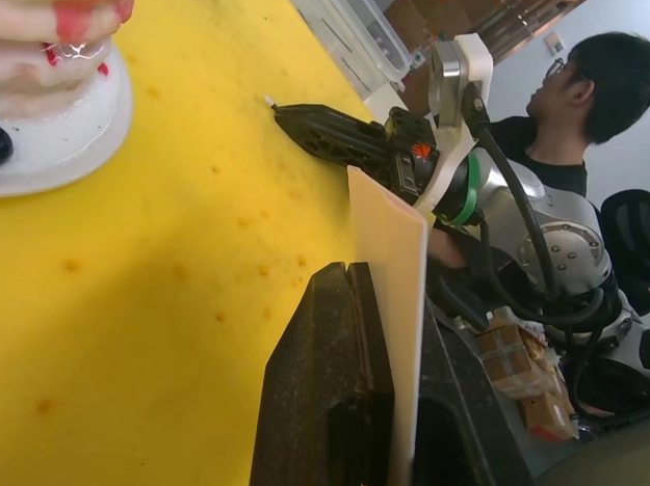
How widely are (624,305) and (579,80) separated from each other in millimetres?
725

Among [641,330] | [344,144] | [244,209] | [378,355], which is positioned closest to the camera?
[378,355]

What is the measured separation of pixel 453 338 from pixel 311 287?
2.7 cm

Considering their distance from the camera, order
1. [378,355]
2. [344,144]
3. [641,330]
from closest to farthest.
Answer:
[378,355]
[344,144]
[641,330]

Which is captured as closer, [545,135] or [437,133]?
[437,133]

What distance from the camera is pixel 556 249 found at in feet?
0.816

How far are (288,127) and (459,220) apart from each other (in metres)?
0.123

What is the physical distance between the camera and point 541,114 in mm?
894

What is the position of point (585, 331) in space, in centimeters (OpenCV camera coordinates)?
(19.2, 6.6, 29.9)

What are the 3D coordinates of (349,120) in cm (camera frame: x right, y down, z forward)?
(1.4, -7.0, 23.4)

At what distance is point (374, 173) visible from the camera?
0.803 feet

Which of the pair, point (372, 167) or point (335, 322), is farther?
point (372, 167)

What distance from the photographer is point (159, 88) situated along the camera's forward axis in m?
0.175

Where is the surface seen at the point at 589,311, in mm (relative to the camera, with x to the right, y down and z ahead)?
(180, 46, 276)

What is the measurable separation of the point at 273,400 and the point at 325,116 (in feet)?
0.637

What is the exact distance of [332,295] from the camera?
0.072m

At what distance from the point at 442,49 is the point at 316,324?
21.4 centimetres

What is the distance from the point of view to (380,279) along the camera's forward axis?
6.8cm

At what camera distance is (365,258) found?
0.270 ft

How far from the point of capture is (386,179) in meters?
0.243

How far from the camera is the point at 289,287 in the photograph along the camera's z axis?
0.179 m

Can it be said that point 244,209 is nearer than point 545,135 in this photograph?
Yes
